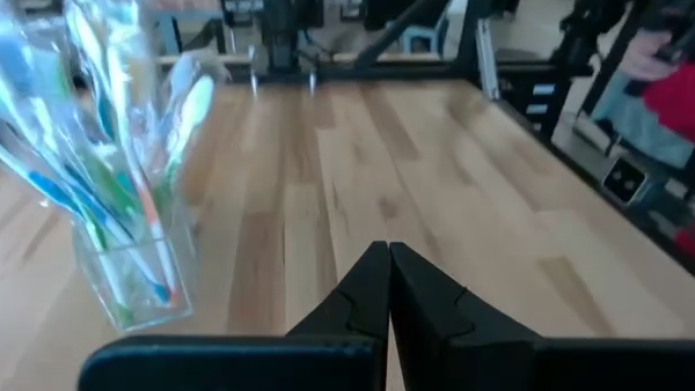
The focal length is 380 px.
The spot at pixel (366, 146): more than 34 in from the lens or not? No
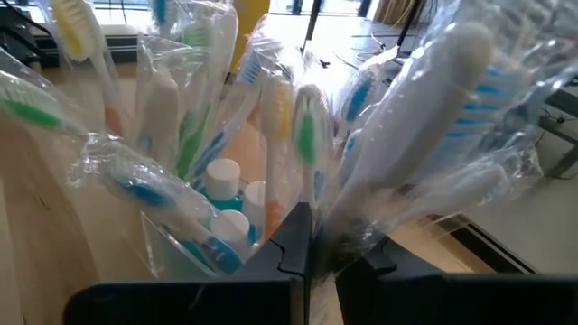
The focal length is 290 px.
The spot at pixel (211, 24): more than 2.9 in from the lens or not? Yes
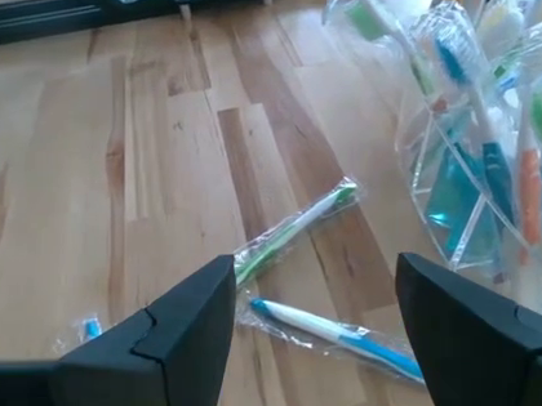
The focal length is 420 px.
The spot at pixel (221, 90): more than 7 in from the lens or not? Yes
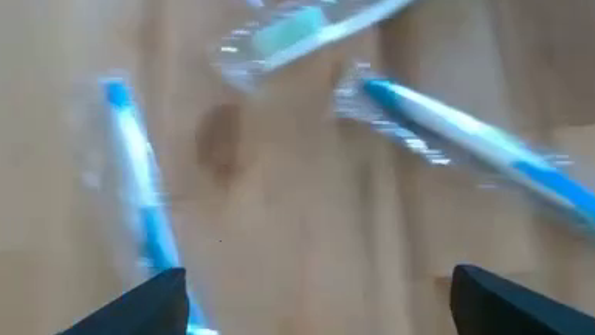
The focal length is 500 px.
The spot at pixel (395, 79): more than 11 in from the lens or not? No
